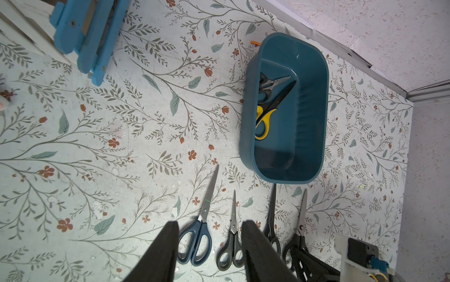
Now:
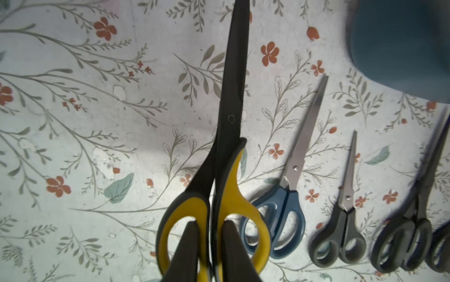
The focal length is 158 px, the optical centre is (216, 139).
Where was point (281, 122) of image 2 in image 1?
[198, 186]
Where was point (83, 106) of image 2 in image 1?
[93, 178]
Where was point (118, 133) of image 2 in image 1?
[110, 192]
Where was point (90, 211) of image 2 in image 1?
[82, 240]
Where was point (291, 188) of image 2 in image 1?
[203, 221]
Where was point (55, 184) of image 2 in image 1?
[63, 223]
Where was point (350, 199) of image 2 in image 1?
[234, 226]
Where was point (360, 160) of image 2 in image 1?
[239, 205]
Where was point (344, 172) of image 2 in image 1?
[232, 211]
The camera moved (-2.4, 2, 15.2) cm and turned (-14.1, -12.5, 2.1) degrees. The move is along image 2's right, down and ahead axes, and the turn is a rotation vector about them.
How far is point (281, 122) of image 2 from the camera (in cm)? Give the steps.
In image 1: (198, 186)
Lens distortion: small
Without the rotation = (198, 186) rotated by (14.1, 12.5, -2.1) degrees = (234, 146)
Parallax in x = 234 - 281 = -47 px
Pixels from centre = 234 - 216 = 18 px
Depth = (focal length * move right - pixels from centre * move ahead) / parallax = (158 * (-2.4) - 18 * 15.2) / (-47) = (-379.2 - 273.6) / (-47) = -652.8 / (-47) = 13.9 cm
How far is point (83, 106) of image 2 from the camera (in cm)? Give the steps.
In image 1: (93, 178)
Lens distortion: small
Without the rotation = (93, 178) rotated by (14.1, 12.5, -2.1) degrees = (144, 139)
Parallax in x = 144 - 83 = 61 px
Pixels from centre = 144 - 216 = -72 px
Depth = (focal length * move right - pixels from centre * move ahead) / parallax = (158 * (-2.4) - (-72) * 15.2) / 61 = (-379.2 - (-1094.4)) / 61 = 715.2 / 61 = 11.7 cm
